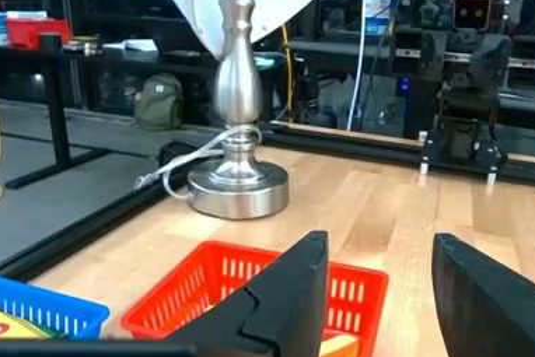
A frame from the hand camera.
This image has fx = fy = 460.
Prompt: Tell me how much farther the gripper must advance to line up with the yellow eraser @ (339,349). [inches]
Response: 5.9 inches more.

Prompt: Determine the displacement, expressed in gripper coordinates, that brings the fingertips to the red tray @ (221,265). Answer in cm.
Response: In the end effector's own frame, reaching the red tray @ (221,265) takes a move of 10.5 centimeters to the left, 14.3 centimeters down and 22.6 centimeters forward.

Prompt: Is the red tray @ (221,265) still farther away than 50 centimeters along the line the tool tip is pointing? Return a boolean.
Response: false

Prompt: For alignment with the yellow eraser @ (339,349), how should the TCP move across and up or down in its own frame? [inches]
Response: You'd move 0.3 inches to the left and 6.3 inches down.

